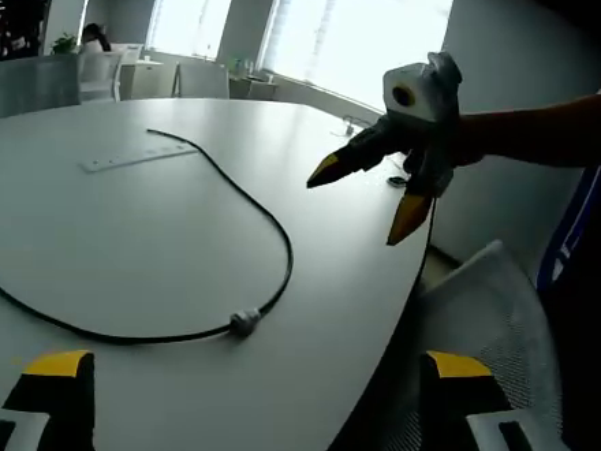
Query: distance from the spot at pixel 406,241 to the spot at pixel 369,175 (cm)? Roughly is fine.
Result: About 41 centimetres.
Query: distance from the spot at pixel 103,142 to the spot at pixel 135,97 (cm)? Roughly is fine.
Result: About 319 centimetres.
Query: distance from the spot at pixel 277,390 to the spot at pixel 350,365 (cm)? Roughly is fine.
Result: About 9 centimetres.
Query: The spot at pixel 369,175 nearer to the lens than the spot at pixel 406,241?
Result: No
